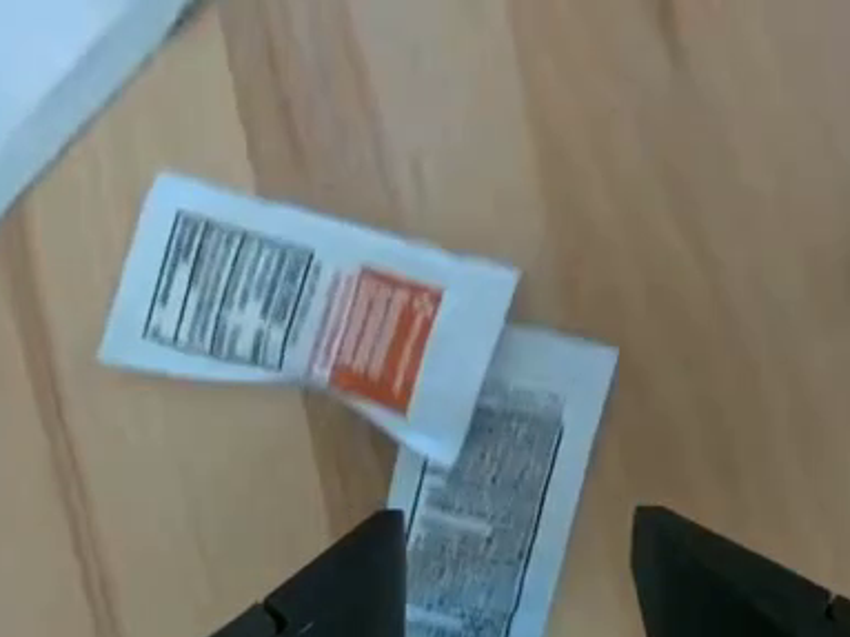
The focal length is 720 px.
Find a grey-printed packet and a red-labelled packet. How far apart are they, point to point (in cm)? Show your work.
Grey-printed packet: pixel (487, 500), depth ≈ 12.2 cm
Red-labelled packet: pixel (314, 309), depth ≈ 12.0 cm
Gap in the image plane ≈ 4.3 cm
Depth gap = 12.2 - 12.0 = 0.2 cm
Straight-line distance = sqrt(gap in the image plane^2 + depth gap^2) = sqrt(4.3^2 + 0.2^2) = 4.3 cm
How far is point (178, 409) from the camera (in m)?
0.12
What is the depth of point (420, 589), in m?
0.12
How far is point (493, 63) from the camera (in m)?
0.11
